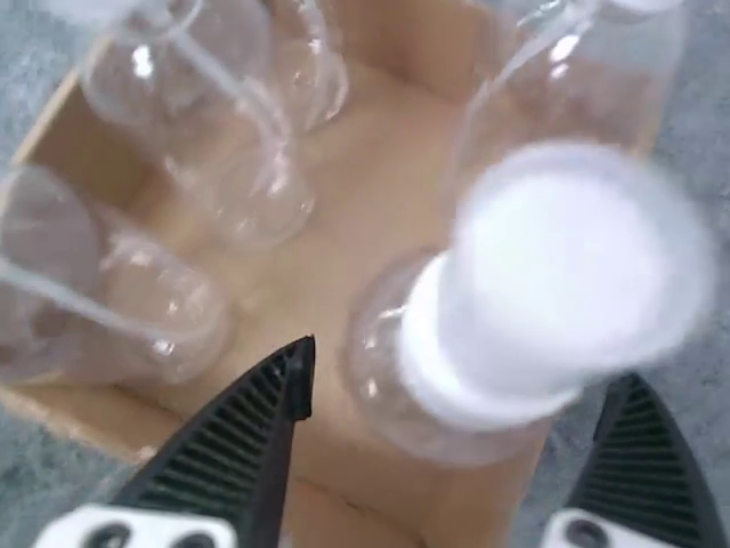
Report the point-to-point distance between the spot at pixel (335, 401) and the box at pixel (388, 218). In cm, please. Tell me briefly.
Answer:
It's about 7.0 cm.
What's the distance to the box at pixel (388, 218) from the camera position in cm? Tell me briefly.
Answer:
It's roughly 19.6 cm from the lens.
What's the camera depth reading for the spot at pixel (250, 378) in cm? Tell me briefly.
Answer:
That's 11.0 cm.
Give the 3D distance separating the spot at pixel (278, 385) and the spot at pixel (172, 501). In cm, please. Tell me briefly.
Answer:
They're about 3.4 cm apart.
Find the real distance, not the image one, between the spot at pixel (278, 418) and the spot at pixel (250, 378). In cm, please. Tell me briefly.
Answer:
It's about 1.3 cm.
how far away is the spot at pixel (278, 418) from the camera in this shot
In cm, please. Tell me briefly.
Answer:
10.2 cm, roughly.
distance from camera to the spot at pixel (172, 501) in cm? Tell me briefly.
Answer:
Roughly 8.1 cm.
